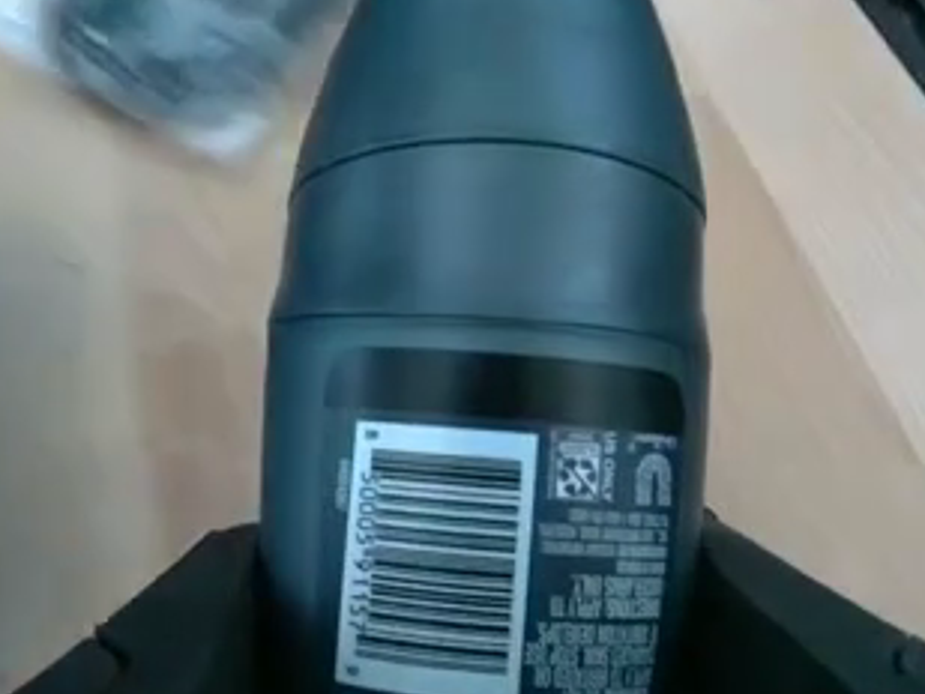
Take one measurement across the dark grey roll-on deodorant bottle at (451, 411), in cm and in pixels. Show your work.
True size ≈ 4.1 cm
Opposite edges: (264, 404), (706, 421)
Size in pixels = √((706 - 264)² + (421 - 404)²) = 442 px
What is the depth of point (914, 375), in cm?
18.2
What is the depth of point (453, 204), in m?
0.083
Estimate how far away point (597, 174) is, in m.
0.085
